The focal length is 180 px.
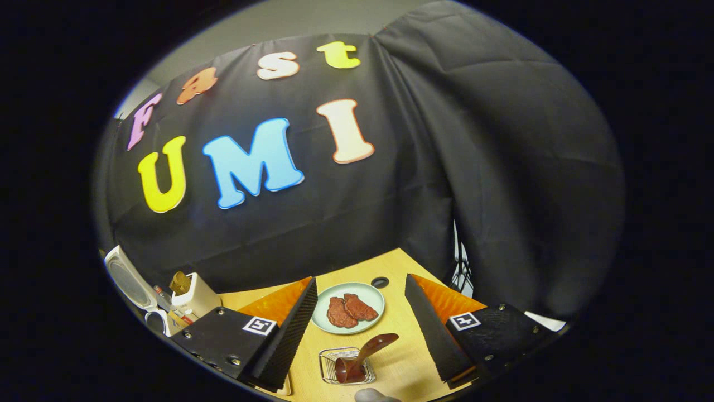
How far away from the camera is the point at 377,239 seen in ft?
2.361

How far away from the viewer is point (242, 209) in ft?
1.833

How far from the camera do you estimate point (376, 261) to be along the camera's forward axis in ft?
1.924

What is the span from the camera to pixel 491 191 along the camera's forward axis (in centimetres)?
49.7

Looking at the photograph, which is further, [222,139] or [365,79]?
[365,79]

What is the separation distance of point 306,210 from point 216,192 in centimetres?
36.7

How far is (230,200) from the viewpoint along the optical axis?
53.7cm

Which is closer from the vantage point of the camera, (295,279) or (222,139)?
(222,139)

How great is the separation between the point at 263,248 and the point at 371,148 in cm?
61.0

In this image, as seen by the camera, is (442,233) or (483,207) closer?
(483,207)

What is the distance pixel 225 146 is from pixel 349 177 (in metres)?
0.507

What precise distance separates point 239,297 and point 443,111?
112.9 centimetres

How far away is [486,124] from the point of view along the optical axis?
1.455 feet

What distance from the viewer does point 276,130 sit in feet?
1.858

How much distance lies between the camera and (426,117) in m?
0.630

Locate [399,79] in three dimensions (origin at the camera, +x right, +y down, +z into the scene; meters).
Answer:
(0.203, -0.698, 0.662)

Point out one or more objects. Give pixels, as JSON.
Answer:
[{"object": "dark wooden spoon", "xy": [367, 349]}, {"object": "wire chopstick holder", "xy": [327, 370]}]

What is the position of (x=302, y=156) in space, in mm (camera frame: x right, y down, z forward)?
(-204, -200, 614)
